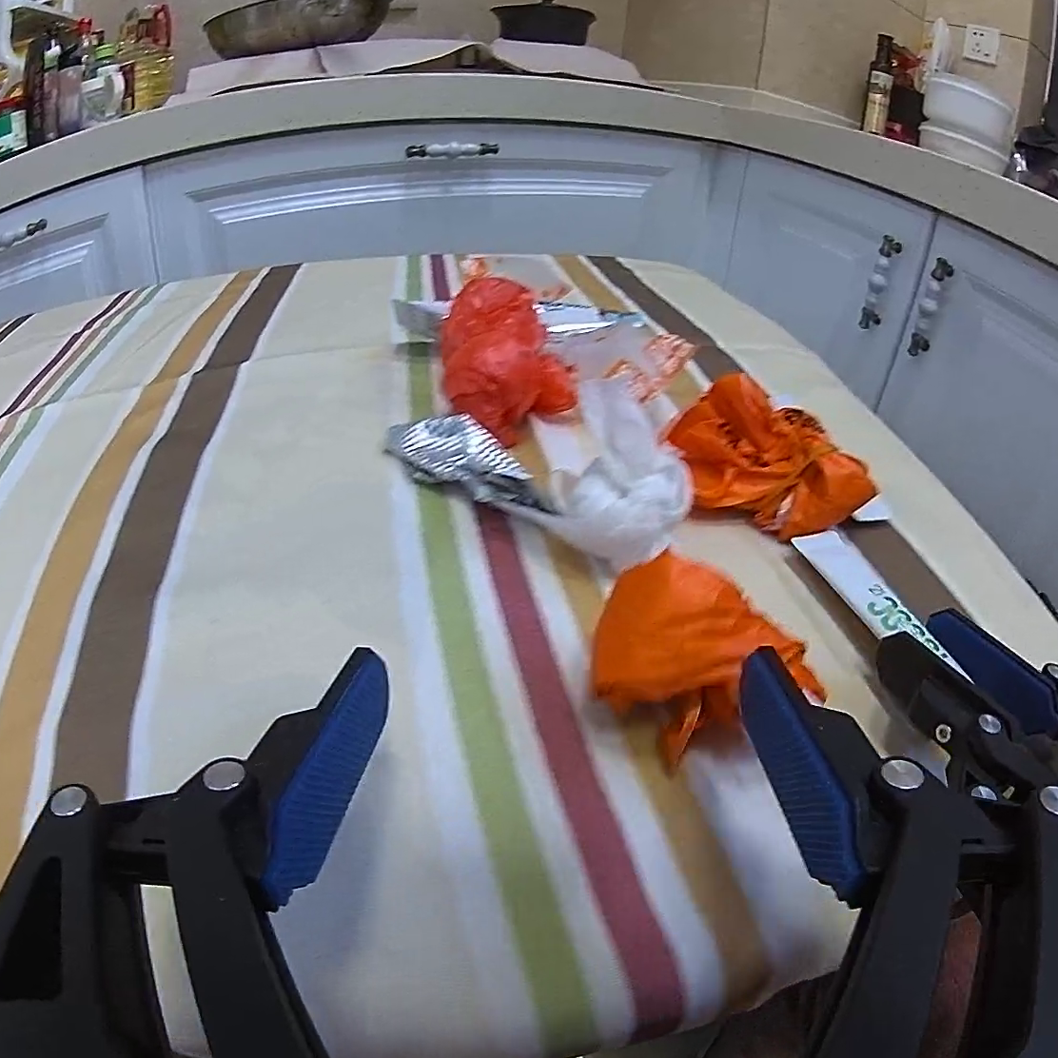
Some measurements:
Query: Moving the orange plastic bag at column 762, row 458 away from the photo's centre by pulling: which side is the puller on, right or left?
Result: right
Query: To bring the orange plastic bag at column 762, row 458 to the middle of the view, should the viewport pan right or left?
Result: right
